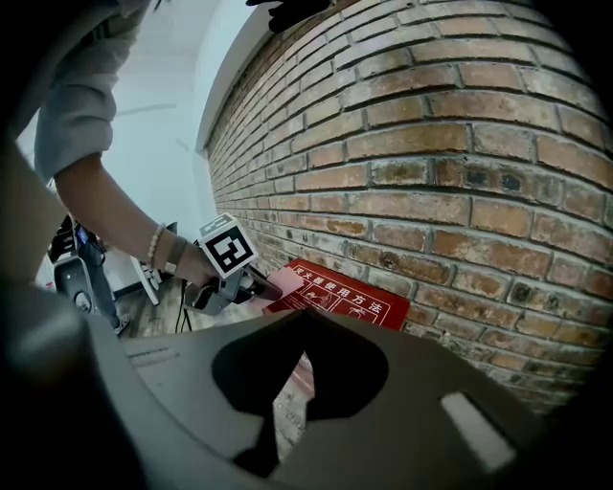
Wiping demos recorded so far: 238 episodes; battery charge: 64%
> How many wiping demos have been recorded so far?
So far, 238 episodes have been recorded.
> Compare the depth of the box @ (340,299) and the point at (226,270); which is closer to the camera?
point at (226,270)
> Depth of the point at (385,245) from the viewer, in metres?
0.293
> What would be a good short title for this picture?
Gripper work beside a brick wall
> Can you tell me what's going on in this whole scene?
A fisheye camera looks out over a dark gripper toward a brick wall, with a red object bearing white Chinese writing at its base. On the left, someone in a light, rolled-up sleeve and bracelets reaches in with a hand-held device topped by a black-and-white patterned cube. Something pale pink is next to the red surface, and there is a white wall and some dark equipment in the background.
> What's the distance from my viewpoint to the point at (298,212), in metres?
0.474
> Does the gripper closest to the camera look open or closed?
It looks closed, with the tips of its dark fingers close together.
